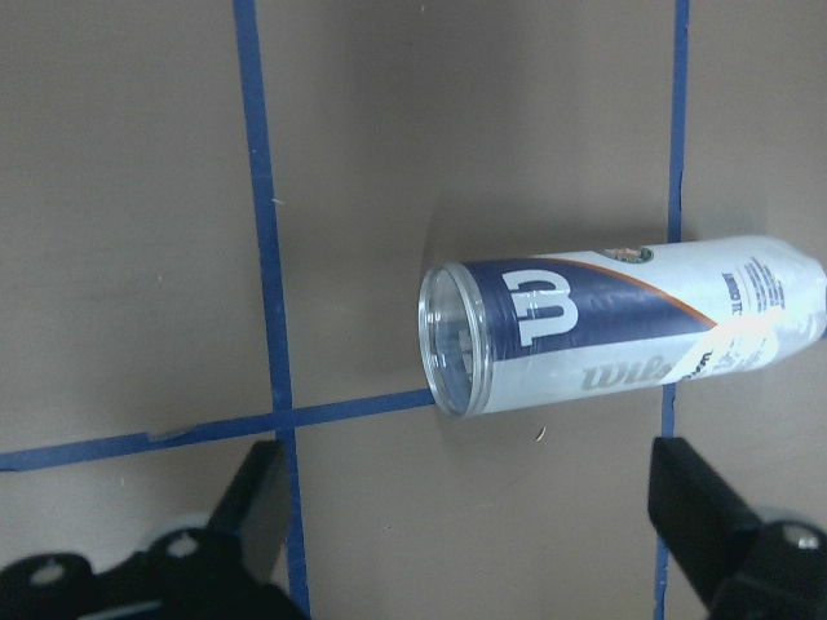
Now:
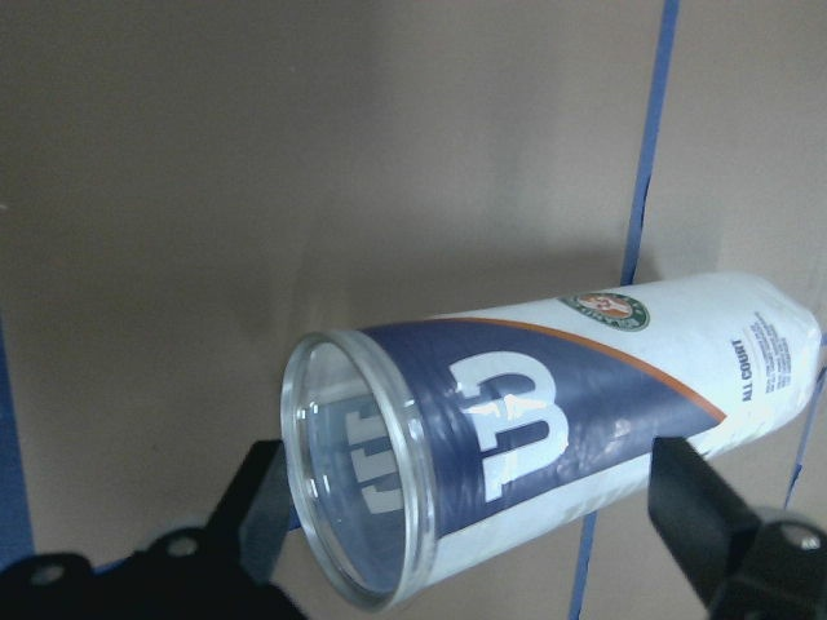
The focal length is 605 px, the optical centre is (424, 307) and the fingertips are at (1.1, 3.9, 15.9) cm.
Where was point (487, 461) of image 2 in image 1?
[521, 323]
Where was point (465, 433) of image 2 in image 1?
[509, 309]
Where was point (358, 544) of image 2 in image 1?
[459, 392]
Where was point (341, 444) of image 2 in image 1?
[454, 338]
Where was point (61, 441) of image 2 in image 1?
[305, 328]
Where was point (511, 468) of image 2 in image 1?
[537, 329]
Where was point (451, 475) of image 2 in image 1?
[499, 330]
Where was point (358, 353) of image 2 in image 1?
[455, 272]
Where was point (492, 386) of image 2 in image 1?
[527, 286]
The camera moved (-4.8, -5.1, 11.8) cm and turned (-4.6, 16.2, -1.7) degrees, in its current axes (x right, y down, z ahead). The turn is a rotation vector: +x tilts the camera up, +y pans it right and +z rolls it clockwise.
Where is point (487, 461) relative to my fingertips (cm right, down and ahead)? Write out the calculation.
Match in image 1: (521, 323)
Lens distortion: small
Corrected for the turn = (521, 323) rotated by (4.6, -16.2, 1.7) degrees = (349, 274)
Disparity in y = 274 - 461 = -187 px
Pixels from centre = 274 - 307 = -33 px
Depth = (focal length * move down - pixels from centre * move ahead) / disparity = (605 * (-5.1) - (-33) * 11.8) / (-187) = (-3085.5 - (-389.4)) / (-187) = -2696.1 / (-187) = 14.4 cm
Right of the camera = (x - centre x) * depth / focal length = (487 - 424) * 14.4 / 605 = 1.5 cm
Down from the camera = (y - centre y) * depth / focal length = (461 - 307) * 14.4 / 605 = 3.7 cm
Offset = (right, down, depth) - fingertips = (1.5, 3.7, 14.4) - (1.1, 3.9, 15.9) = (0.4, -0.2, -1.5) cm
Would the fingertips close on that exact spot? yes
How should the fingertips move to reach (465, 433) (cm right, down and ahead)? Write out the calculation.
Match in image 1: (509, 309)
Lens distortion: small
Corrected for the turn = (509, 309) rotated by (4.6, -16.2, 1.7) degrees = (337, 260)
Disparity in y = 260 - 433 = -173 px
Pixels from centre = 260 - 307 = -47 px
Depth = (focal length * move down - pixels from centre * move ahead) / disparity = (605 * (-5.1) - (-47) * 11.8) / (-173) = (-3085.5 - (-554.6)) / (-173) = -2530.9 / (-173) = 14.6 cm
Right of the camera = (x - centre x) * depth / focal length = (465 - 424) * 14.6 / 605 = 1.0 cm
Down from the camera = (y - centre y) * depth / focal length = (433 - 307) * 14.6 / 605 = 3.0 cm
Offset = (right, down, depth) - fingertips = (1.0, 3.0, 14.6) - (1.1, 3.9, 15.9) = (-0.1, -0.9, -1.3) cm
Would the fingertips close on that exact spot? maybe
